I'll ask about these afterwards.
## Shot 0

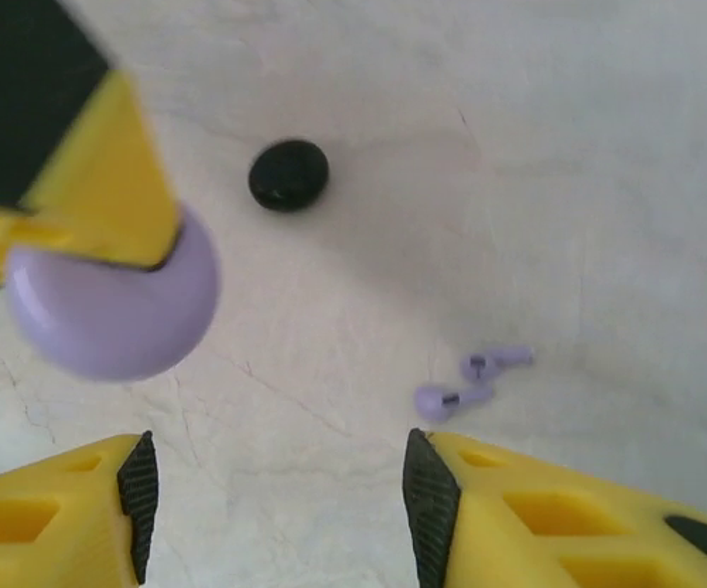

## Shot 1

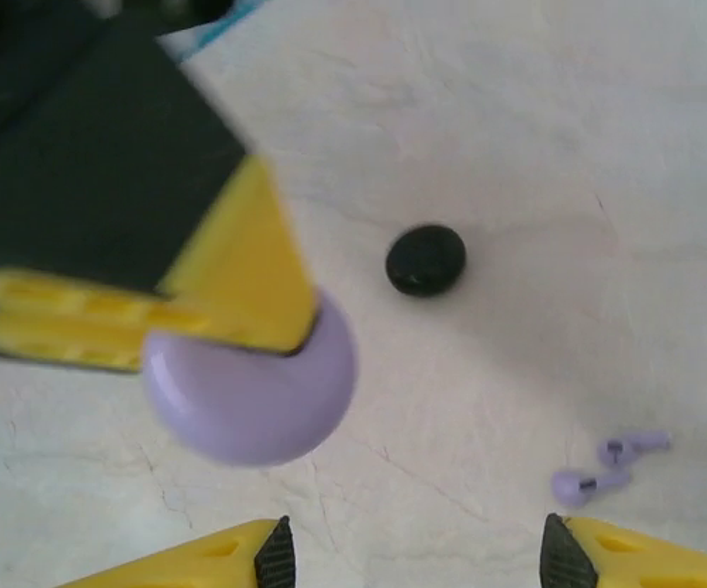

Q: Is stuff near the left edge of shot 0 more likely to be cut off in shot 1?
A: no
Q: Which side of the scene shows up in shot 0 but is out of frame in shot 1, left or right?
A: right
